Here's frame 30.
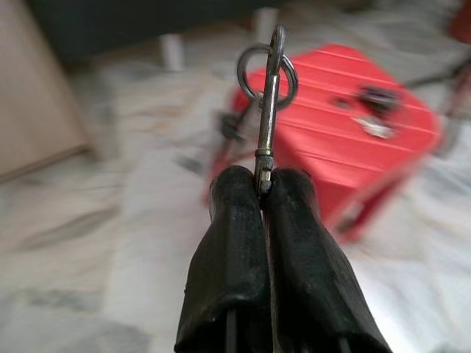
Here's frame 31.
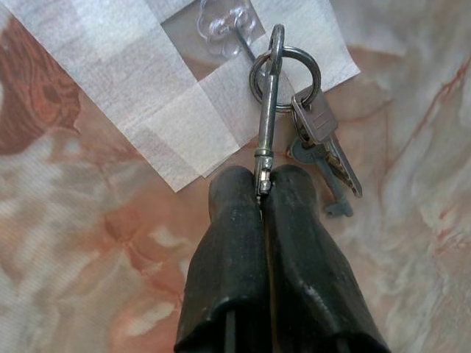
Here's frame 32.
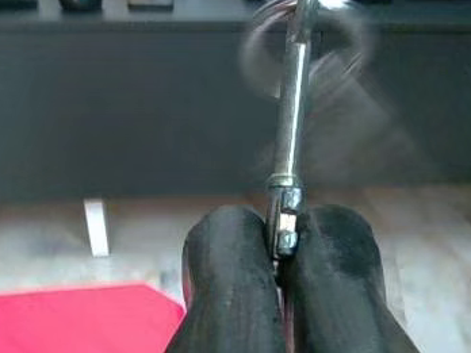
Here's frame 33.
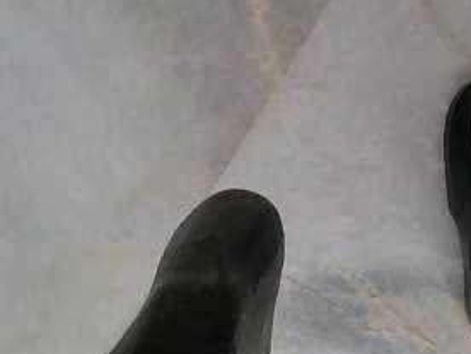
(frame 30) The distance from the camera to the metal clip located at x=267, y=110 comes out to 97 millimetres.
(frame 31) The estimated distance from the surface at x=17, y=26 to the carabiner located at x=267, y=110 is 85 millimetres.
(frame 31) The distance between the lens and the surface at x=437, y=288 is 268 millimetres.
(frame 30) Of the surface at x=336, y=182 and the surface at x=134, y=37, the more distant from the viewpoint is the surface at x=134, y=37.
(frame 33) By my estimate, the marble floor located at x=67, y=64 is 575 millimetres from the camera.
